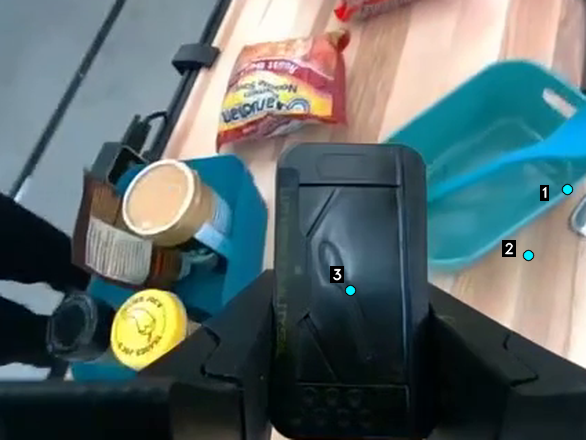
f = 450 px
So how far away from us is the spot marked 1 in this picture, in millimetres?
approximately 294 millimeters
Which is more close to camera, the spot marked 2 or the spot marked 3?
the spot marked 3
